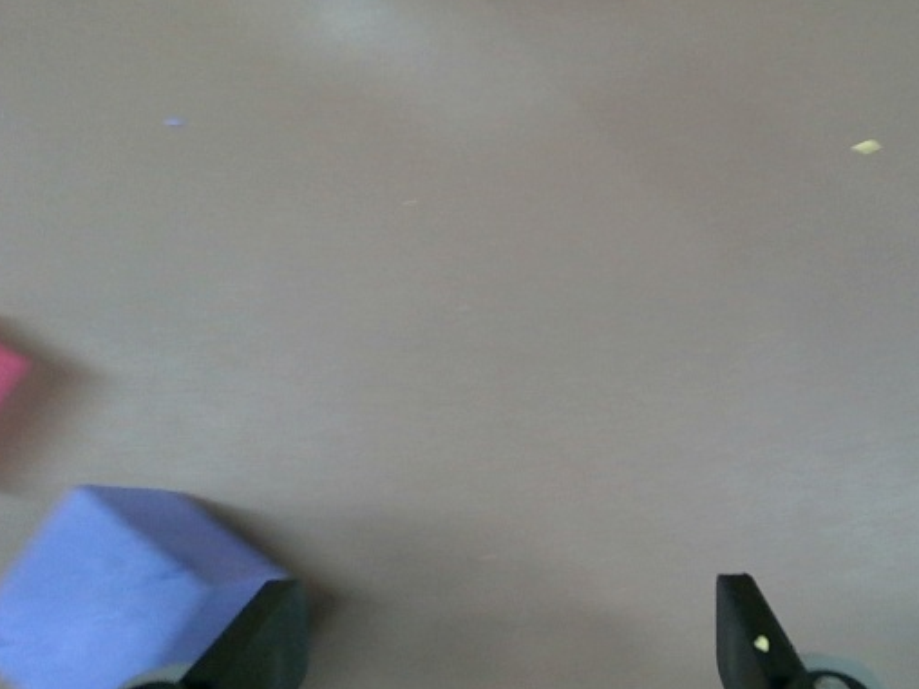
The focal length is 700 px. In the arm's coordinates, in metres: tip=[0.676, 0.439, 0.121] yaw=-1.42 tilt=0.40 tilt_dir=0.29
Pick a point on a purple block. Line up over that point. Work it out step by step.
Purple block: pixel (129, 581)
Spot straight below the gripper: (547, 562)
Offset right in the image: about -0.133 m
Offset up in the image: about -0.003 m
Image right, in the arm's axes = (cos(yaw), sin(yaw)) = (cos(-1.42), sin(-1.42)) = (0.150, -0.989)
Image up, in the arm's axes = (-sin(yaw), cos(yaw)) = (0.989, 0.150)
Move = offset right * image right + offset up * image up = -0.133 * (0.150, -0.989) + (-0.003) * (0.989, 0.150) = (-0.023, 0.131) m
Target = tip + move = (0.676, 0.439) + (-0.023, 0.131) = (0.653, 0.570) m
Distance to move = sqrt((-0.023)^2 + 0.131^2) = 0.133 m
Already lined up (within 0.02 m)? 0.133 >= 0.02, so no
